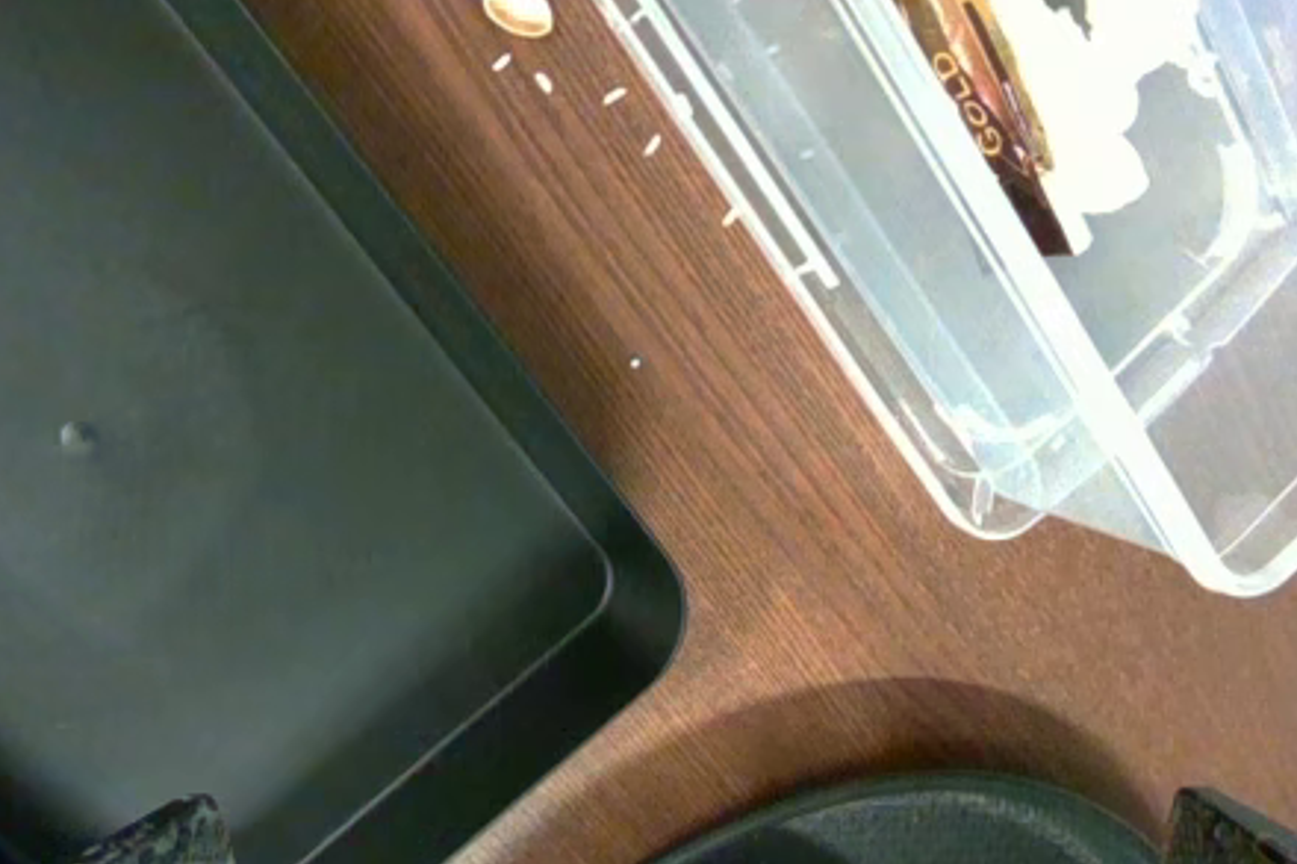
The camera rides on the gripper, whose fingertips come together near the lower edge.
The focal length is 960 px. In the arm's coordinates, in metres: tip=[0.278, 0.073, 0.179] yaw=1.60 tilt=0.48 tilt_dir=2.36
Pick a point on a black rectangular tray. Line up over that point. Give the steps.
Black rectangular tray: pixel (207, 544)
Spot straight below the gripper: (466, 539)
Gap right in the image: about -0.066 m
Gap up in the image: about 0.002 m
Image right, in the arm's axes = (cos(yaw), sin(yaw)) = (cos(1.60), sin(1.60)) = (-0.029, 1.000)
Image up, in the arm's axes = (-sin(yaw), cos(yaw)) = (-1.000, -0.029)
Move = gap right * image right + gap up * image up = -0.066 * (-0.029, 1.000) + 0.002 * (-1.000, -0.029) = (0.000, -0.066) m
Goal = tip + move = (0.278, 0.073) + (0.000, -0.066) = (0.278, 0.007) m
Distance to move = sqrt(0.000^2 + (-0.066)^2) = 0.066 m
Lined up before the move (within 0.02 m)? 0.066 >= 0.02, so no
